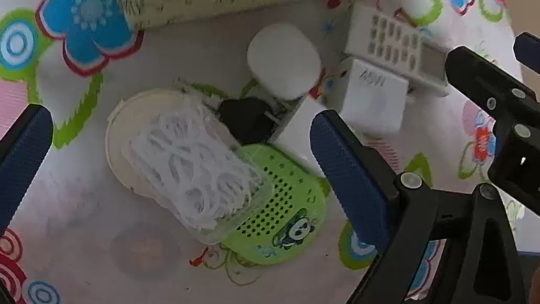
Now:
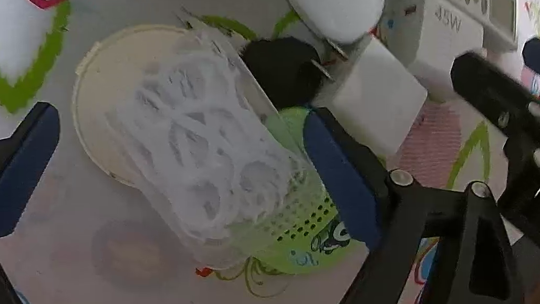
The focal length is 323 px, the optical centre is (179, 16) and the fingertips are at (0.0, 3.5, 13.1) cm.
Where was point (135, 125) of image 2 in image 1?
[147, 156]
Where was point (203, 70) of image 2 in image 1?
[187, 120]
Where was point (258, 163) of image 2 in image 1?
[227, 174]
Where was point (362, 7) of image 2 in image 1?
[302, 75]
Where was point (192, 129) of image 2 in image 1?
[183, 156]
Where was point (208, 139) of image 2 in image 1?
[194, 162]
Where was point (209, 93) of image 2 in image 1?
[192, 134]
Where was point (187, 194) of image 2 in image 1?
[183, 198]
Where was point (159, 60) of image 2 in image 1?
[161, 113]
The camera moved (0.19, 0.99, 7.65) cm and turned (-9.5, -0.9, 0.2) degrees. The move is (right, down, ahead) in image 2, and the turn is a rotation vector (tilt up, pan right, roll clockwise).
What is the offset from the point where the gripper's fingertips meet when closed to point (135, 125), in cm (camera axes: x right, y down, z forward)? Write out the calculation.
In image 1: (147, 156)
Lens distortion: too large to triangulate
Depth by eye ≈ 13.1 cm
Right of the camera ≈ -1.9 cm
Down from the camera ≈ 4.6 cm
Offset = (right, down, depth) - fingertips = (-1.9, 4.6, 13.1) - (0.0, 3.5, 13.1) = (-1.9, 1.1, 0.0) cm
Between the fingers? maybe
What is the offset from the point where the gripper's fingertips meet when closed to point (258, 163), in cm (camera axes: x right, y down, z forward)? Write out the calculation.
In image 1: (227, 174)
Lens distortion: too large to triangulate
Depth by eye ≈ 11.3 cm
Right of the camera ≈ 3.1 cm
Down from the camera ≈ 5.7 cm
Offset = (right, down, depth) - fingertips = (3.1, 5.7, 11.3) - (0.0, 3.5, 13.1) = (3.1, 2.2, -1.8) cm
Between the fingers? maybe
